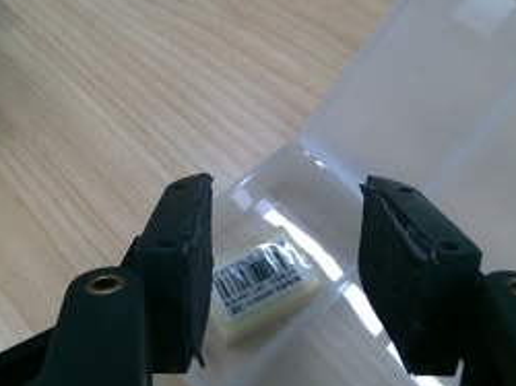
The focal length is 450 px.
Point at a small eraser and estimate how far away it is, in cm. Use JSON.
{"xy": [265, 279], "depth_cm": 12.8}
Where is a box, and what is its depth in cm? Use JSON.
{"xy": [504, 102], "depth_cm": 12.3}
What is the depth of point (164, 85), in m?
0.187
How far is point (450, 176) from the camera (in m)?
0.129
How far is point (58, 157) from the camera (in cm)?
16.6
